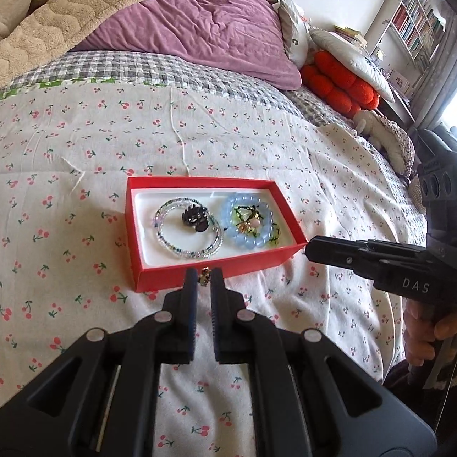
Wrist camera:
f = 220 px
With the gripper camera fixed, should the red box @ (155, 278) be shifted right or left to centre it horizontally?
right

Does the black hair clip come in narrower than 2 inches? (Y/N)
Y

The spot occupied by the red box @ (155, 278) is where the black hair clip @ (194, 215) needs to end up; what move in the camera's left/right, up/down and forward/back directions gets it there? Measure in inches.
1.2 inches left, 2.0 inches down, 1.3 inches back

